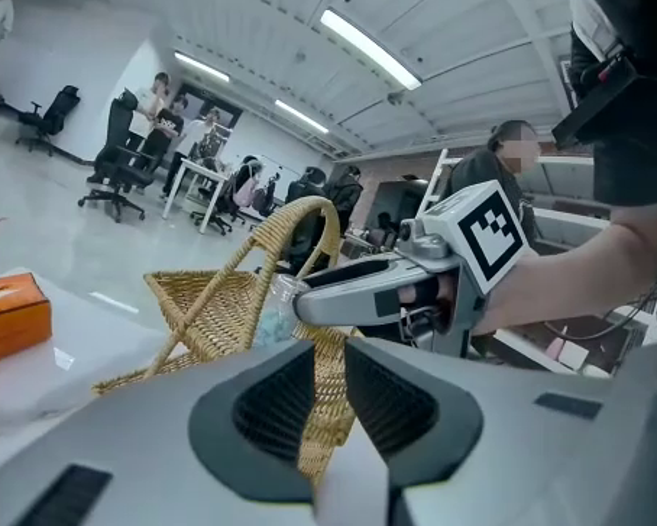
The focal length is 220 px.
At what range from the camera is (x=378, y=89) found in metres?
2.529

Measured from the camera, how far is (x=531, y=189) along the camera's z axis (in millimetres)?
1497

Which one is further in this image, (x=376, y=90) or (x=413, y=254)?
(x=376, y=90)

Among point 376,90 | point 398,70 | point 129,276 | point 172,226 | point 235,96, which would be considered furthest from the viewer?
point 235,96

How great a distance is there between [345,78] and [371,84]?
424 millimetres

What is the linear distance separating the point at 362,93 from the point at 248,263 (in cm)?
302.7

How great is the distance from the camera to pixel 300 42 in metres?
2.061

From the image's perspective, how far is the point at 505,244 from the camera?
5.59 inches

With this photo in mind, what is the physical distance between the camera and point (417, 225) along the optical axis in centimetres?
20.1

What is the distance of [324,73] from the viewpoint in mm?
2582

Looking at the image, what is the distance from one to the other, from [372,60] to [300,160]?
3.258 m

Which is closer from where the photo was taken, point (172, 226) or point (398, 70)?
point (398, 70)

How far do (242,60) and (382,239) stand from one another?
4.096 metres

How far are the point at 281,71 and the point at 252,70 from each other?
74.8cm

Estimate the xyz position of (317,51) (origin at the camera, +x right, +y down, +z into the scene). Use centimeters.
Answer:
(-16.0, -283.9, 214.3)

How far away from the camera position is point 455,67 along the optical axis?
155.9cm

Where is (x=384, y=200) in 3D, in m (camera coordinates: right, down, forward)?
(0.804, -0.883, 2.984)

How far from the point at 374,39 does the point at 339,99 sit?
1.999 m

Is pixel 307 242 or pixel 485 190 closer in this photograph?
pixel 485 190

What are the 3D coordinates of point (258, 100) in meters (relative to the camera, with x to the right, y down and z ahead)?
(-1.580, -3.522, 3.885)

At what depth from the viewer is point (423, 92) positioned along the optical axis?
2.198 m

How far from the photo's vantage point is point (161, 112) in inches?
90.34

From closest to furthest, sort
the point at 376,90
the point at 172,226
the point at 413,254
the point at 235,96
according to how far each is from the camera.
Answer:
the point at 413,254, the point at 172,226, the point at 376,90, the point at 235,96
